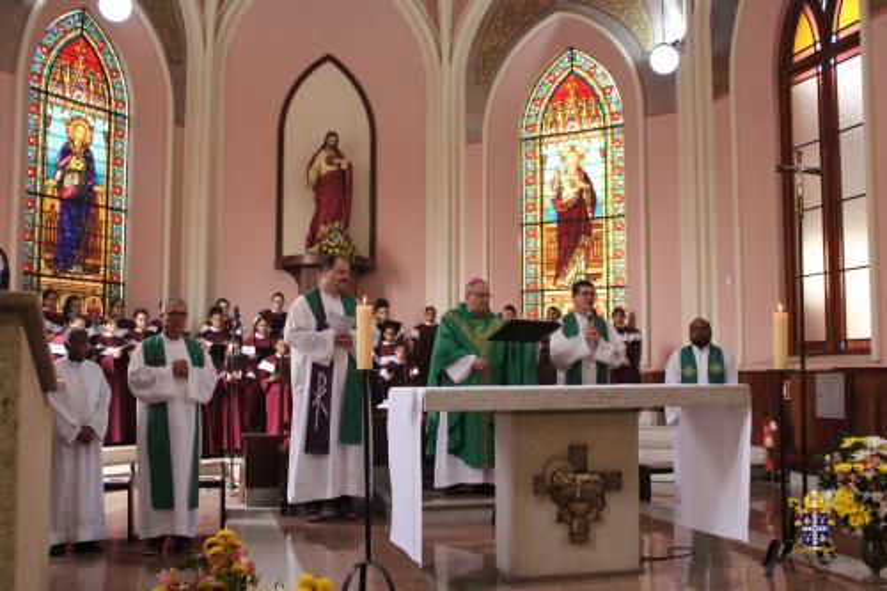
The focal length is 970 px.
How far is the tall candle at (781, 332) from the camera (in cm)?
495.9
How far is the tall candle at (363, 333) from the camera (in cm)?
399.0
